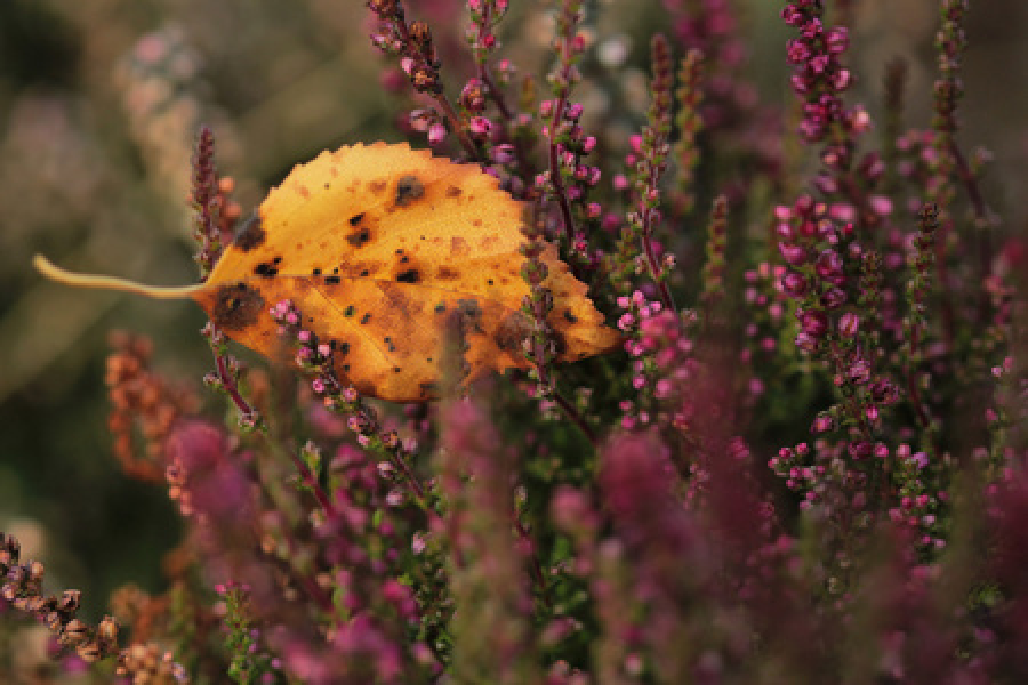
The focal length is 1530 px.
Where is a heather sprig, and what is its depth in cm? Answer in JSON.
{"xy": [206, 261], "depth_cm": 20.7}
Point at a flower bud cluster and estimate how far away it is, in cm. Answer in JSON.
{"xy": [654, 359], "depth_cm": 20.5}
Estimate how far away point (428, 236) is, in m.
0.214
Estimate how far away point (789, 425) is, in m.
0.248
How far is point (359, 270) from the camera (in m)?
0.214
